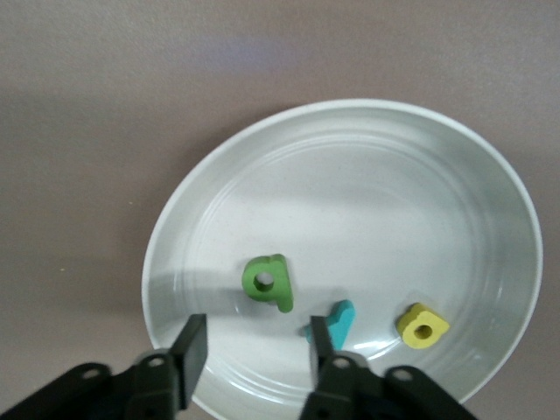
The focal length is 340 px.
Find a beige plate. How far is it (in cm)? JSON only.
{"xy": [350, 175], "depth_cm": 17.0}
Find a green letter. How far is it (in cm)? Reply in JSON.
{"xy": [269, 282], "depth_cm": 18.5}
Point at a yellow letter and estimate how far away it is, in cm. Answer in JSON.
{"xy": [422, 325], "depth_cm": 20.2}
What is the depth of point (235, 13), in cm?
15.0
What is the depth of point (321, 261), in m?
0.18
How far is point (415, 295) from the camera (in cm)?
19.5
